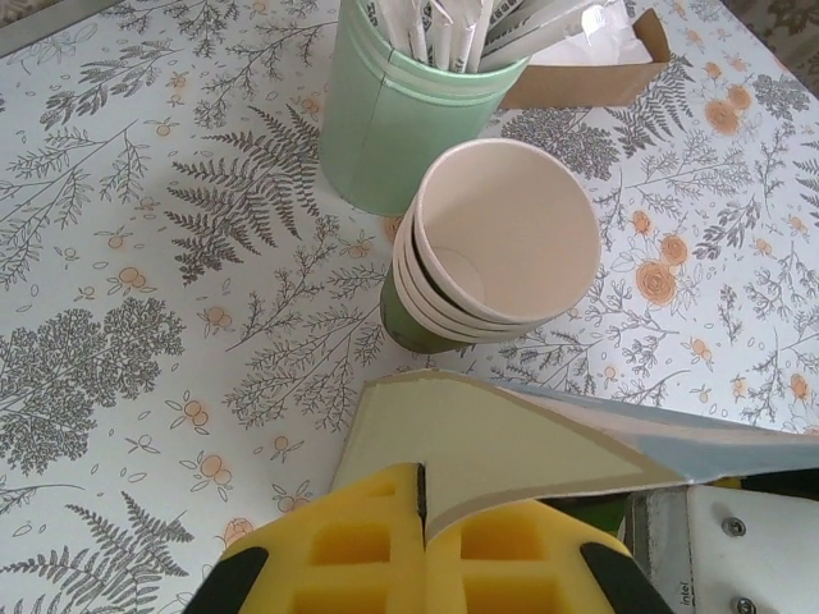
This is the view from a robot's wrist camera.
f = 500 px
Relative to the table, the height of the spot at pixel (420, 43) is 168 mm.
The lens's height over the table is 341 mm.
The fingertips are 245 mm off the table.
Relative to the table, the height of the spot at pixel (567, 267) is 140 mm.
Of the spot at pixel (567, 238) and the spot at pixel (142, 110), the spot at pixel (142, 110) is lower.
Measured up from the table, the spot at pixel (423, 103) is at 134 mm.
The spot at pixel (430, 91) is 143 mm above the table.
